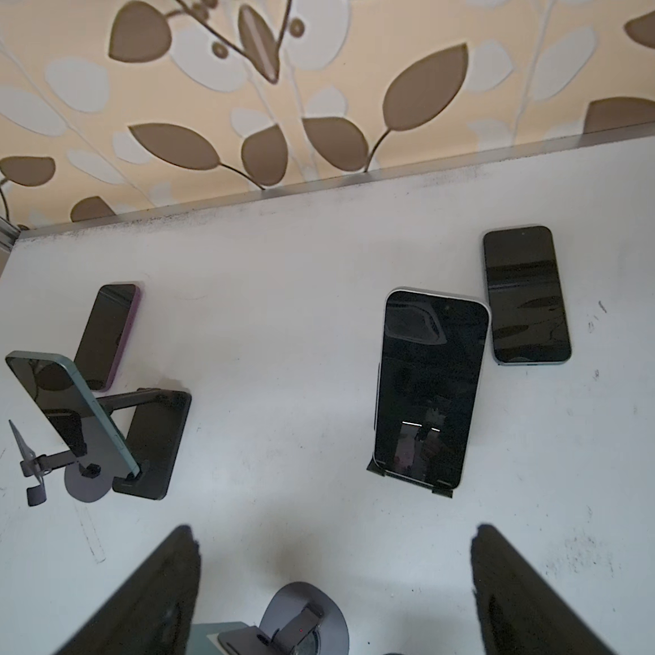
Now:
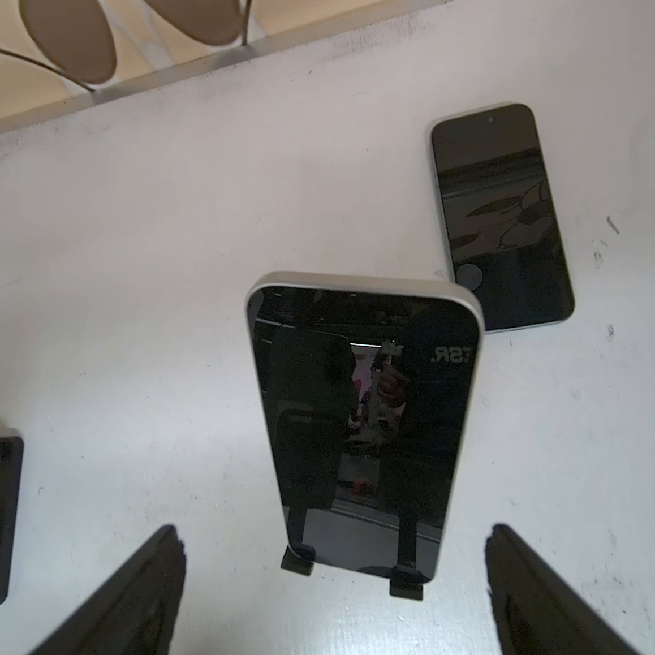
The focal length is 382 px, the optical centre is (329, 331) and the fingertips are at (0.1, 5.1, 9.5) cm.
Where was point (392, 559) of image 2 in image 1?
[435, 477]
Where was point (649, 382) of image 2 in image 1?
[622, 410]
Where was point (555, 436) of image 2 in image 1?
[553, 437]
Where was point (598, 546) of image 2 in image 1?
[578, 514]
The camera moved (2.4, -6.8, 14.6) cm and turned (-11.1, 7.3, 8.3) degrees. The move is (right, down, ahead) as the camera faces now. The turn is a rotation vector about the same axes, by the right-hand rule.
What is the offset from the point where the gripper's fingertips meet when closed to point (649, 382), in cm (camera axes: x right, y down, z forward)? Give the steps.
Same point in image 1: (622, 410)
Lens distortion: small
With the camera's turn undone = (622, 410) rotated by (11.1, -7.3, -8.3) degrees = (551, 296)
Parallax in x = 551 - 649 = -98 px
Pixels from centre = 551 - 329 = 222 px
Depth = (focal length * move right - pixels from centre * move ahead) / parallax = (382 * 2.4 - 222 * 14.6) / (-98) = (916.8 - 3241.2) / (-98) = -2324.4 / (-98) = 23.7 cm
Right of the camera ≈ 19.9 cm
Down from the camera ≈ 3.0 cm
From the fingertips = (right, down, depth) - fingertips = (19.9, 3.0, 23.7) - (0.1, 5.1, 9.5) = (19.8, -2.1, 14.2) cm
Between the fingers? no
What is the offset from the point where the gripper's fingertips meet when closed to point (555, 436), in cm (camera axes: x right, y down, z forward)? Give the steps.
Same point in image 1: (553, 437)
Lens distortion: small
With the camera's turn undone = (553, 437) rotated by (11.1, -7.3, -8.3) degrees = (494, 330)
Parallax in y = 330 - 436 = -106 px
Pixels from centre = 330 - 331 = -1 px
Depth = (focal length * move down - pixels from centre * move ahead) / parallax = (382 * (-6.8) - (-1) * 14.6) / (-106) = (-2597.6 - (-14.6)) / (-106) = -2583 / (-106) = 24.4 cm
Right of the camera ≈ 14.4 cm
Down from the camera ≈ 6.3 cm
From the fingertips = (right, down, depth) - fingertips = (14.4, 6.3, 24.4) - (0.1, 5.1, 9.5) = (14.3, 1.2, 14.9) cm
Between the fingers? no
